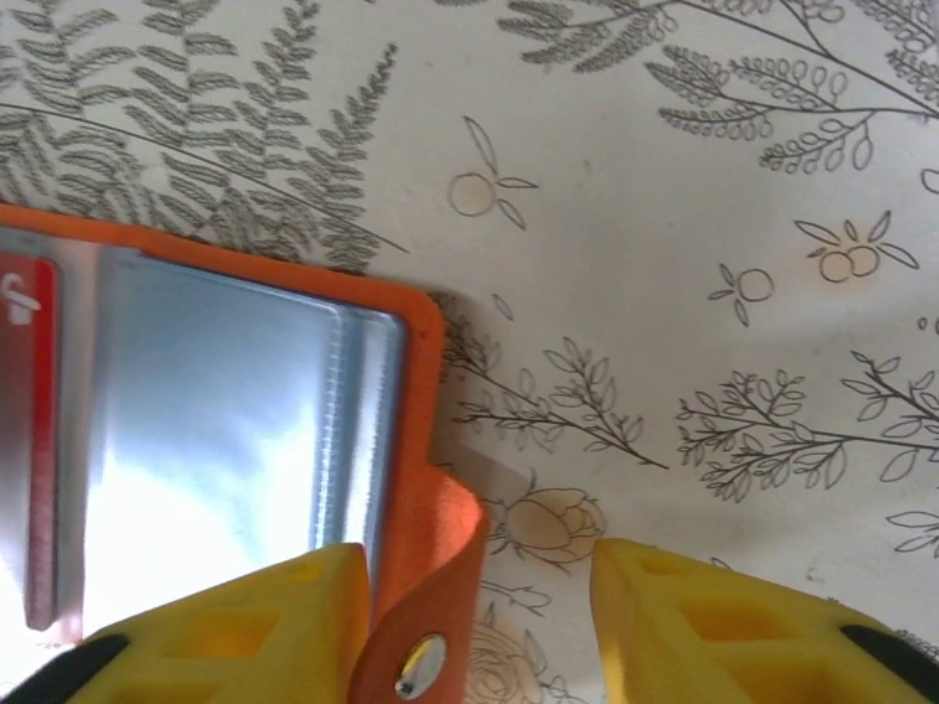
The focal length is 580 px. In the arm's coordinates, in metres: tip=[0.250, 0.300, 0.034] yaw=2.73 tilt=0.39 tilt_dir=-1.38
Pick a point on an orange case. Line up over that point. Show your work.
Orange case: pixel (435, 521)
Where the gripper would land: (488, 554)
Offset right in the image ≈ -0.012 m
Offset up in the image ≈ 0.002 m
Image right, in the arm's axes = (cos(yaw), sin(yaw)) = (cos(2.73), sin(2.73)) = (-0.916, 0.400)
Image up, in the arm's axes = (-sin(yaw), cos(yaw)) = (-0.400, -0.916)
Move = offset right × image right + offset up × image up = -0.012 × (-0.916, 0.400) + 0.002 × (-0.400, -0.916) = (0.010, -0.007) m
New position = tip + move = (0.250, 0.300) + (0.010, -0.007) = (0.260, 0.293) m
Length of the move = √(0.010² + (-0.007)²) = 0.012 m
Lined up before moving (within 0.02 m)? 0.012 < 0.02, so yes
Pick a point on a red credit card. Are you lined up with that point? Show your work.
Red credit card: pixel (27, 277)
Where the gripper would land: (488, 554)
Offset right in the image ≈ -0.096 m
Offset up in the image ≈ 0.050 m
Image right, in the arm's axes = (cos(yaw), sin(yaw)) = (cos(2.73), sin(2.73)) = (-0.916, 0.400)
Image up, in the arm's axes = (-sin(yaw), cos(yaw)) = (-0.400, -0.916)
Move = offset right × image right + offset up × image up = -0.096 × (-0.916, 0.400) + 0.050 × (-0.400, -0.916) = (0.068, -0.084) m
New position = tip + move = (0.250, 0.300) + (0.068, -0.084) = (0.318, 0.216) m
Length of the move = √(0.068² + (-0.084)²) = 0.108 m
Lined up (within 0.02 m)? 0.108 ≥ 0.02, so no
